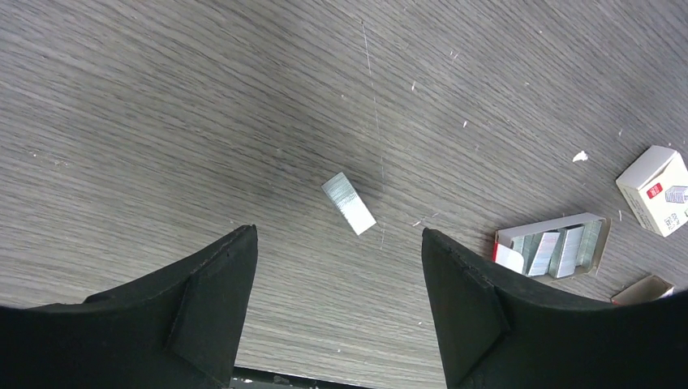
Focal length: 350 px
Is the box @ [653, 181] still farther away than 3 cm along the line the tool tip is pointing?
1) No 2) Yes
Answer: 2)
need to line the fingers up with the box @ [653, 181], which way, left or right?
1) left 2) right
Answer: 2)
